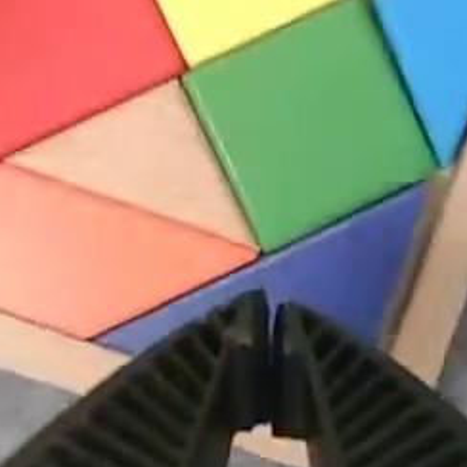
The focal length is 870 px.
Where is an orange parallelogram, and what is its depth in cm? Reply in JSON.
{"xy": [33, 251], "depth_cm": 16.4}
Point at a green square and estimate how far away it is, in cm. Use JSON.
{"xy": [303, 115], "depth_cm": 16.4}
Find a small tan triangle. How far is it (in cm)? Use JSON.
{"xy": [140, 165], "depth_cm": 16.6}
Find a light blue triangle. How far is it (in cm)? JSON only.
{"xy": [446, 39], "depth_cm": 16.5}
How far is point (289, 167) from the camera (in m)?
0.165
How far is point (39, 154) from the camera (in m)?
0.165
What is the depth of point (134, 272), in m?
0.164
